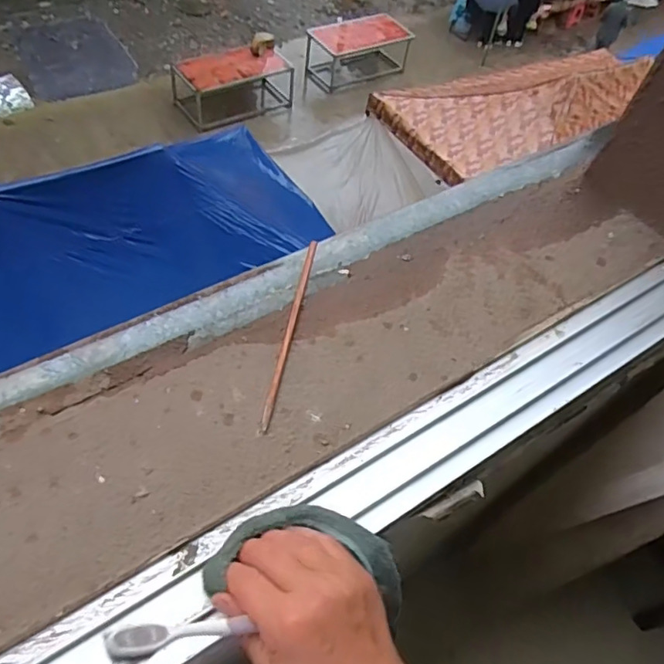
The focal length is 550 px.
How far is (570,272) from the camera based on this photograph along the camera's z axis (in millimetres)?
595

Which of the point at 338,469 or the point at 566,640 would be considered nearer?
the point at 338,469

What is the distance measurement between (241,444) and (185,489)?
0.180 feet

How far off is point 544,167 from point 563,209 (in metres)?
0.08

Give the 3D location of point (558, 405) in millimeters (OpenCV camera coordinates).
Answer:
(191, 63, 470)

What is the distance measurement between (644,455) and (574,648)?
2.852 ft

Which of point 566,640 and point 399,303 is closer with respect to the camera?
point 399,303

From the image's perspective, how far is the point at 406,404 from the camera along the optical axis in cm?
46.4

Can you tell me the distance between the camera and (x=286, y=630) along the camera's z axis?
29.9cm

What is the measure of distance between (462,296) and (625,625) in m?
1.12

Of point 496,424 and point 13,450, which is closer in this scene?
point 13,450

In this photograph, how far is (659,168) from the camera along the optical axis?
61.6 centimetres

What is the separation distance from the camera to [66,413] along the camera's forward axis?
0.43 m

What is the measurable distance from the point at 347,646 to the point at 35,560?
0.725ft

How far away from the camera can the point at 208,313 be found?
0.51m

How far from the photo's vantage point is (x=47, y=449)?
0.40 metres

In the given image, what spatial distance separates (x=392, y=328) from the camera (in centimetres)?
51.5

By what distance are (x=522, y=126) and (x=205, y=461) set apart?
0.51 meters

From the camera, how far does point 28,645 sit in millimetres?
326

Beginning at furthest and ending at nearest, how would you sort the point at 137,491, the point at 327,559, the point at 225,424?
1. the point at 225,424
2. the point at 137,491
3. the point at 327,559

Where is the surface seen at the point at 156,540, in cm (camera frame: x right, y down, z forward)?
(-12.5, 14.8, 37.3)

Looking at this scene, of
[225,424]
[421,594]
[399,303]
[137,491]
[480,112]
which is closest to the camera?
[137,491]

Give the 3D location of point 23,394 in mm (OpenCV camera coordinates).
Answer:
(-255, 52, 435)
